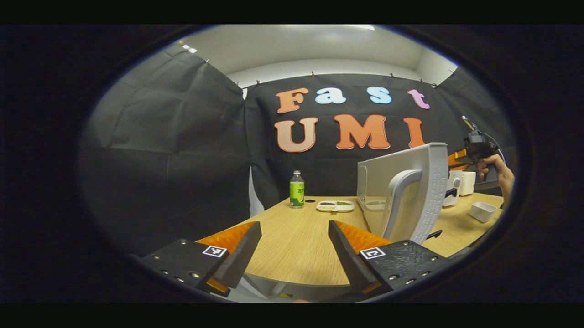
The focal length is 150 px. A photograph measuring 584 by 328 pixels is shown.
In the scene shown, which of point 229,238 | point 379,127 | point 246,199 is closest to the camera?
point 229,238

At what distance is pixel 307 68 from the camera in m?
1.603

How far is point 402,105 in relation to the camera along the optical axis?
843 mm

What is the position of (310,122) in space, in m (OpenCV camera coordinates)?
(0.140, -0.372, 1.037)

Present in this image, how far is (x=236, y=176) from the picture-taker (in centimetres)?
100.6

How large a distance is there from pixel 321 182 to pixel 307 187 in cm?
11.0

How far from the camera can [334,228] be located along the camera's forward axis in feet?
0.413

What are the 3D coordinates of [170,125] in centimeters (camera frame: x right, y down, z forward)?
(-64.5, -25.0, 54.9)

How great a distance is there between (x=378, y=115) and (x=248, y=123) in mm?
1074

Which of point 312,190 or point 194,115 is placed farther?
point 312,190

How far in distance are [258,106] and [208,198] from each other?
100.3 centimetres

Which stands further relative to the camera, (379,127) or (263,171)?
(263,171)

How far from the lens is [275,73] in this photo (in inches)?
68.15

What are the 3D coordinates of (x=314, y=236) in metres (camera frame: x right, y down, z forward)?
(0.060, 0.215, 0.346)

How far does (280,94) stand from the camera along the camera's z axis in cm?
118.9

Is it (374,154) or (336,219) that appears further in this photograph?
(374,154)

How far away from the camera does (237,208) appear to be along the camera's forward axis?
3.261 ft

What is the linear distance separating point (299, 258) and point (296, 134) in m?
0.957

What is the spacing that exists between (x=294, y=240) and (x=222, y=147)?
32.80 inches

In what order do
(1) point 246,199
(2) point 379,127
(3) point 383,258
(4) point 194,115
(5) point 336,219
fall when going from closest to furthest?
(3) point 383,258, (5) point 336,219, (4) point 194,115, (2) point 379,127, (1) point 246,199

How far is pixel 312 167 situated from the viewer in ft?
3.391

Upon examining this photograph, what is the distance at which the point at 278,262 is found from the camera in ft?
0.720

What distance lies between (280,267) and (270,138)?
41.93 inches
